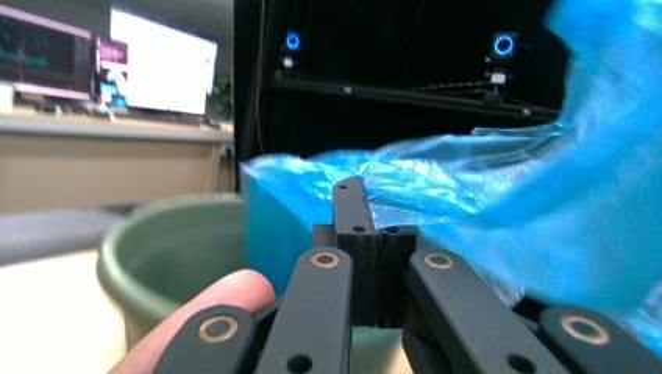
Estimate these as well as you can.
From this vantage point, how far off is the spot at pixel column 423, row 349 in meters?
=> 0.07
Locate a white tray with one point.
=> not visible
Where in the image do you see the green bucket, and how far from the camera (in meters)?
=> column 167, row 240, 0.27 m
